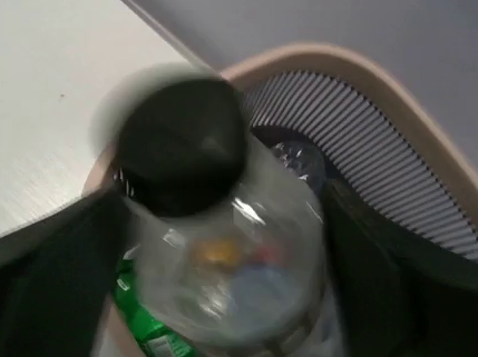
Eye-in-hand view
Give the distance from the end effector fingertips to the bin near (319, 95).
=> Around 22 centimeters, I'd say.
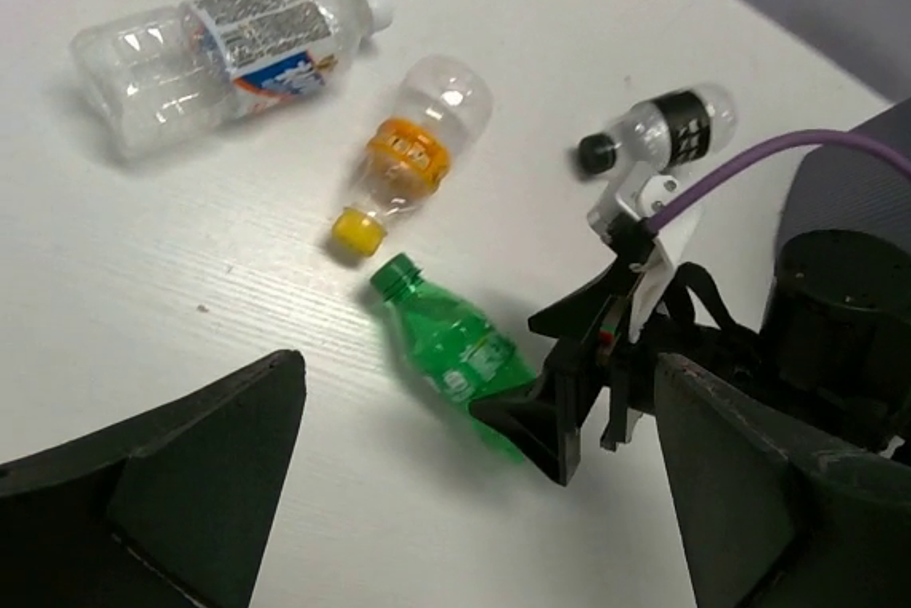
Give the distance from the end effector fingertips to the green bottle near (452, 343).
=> Around 25 centimeters, I'd say.
